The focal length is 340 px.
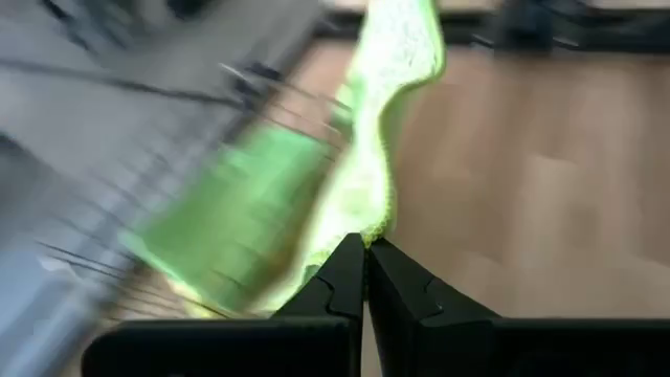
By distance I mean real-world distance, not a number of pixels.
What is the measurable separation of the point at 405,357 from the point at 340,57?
1.969 feet

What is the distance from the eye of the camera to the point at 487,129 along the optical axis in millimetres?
431

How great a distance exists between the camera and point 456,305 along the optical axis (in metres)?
0.062

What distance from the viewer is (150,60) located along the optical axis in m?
2.756

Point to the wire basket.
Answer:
(209, 157)

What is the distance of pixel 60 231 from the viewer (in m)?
1.818

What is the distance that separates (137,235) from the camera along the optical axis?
37.5cm

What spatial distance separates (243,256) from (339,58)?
1.344 feet

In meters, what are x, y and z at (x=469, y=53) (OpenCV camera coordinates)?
(0.204, -0.213, 0.522)

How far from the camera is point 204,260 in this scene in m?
0.350

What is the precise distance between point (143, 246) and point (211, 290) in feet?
0.337

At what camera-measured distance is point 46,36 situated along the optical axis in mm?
3325

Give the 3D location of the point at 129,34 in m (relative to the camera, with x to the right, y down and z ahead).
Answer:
(-1.927, -1.452, 3.100)

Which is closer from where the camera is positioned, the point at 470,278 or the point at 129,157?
the point at 470,278

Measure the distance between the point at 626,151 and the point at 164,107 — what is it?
2.511 m

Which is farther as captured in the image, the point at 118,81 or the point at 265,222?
the point at 118,81

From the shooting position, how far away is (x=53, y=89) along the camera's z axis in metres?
2.870

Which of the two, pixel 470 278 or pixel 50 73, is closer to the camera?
pixel 470 278
